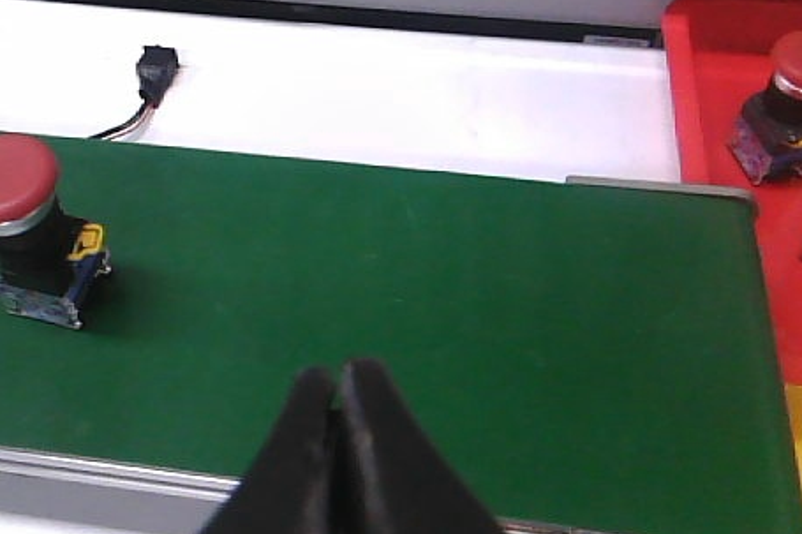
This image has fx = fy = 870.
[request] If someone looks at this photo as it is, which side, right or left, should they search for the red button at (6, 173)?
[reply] left
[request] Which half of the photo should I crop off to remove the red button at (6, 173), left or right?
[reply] left
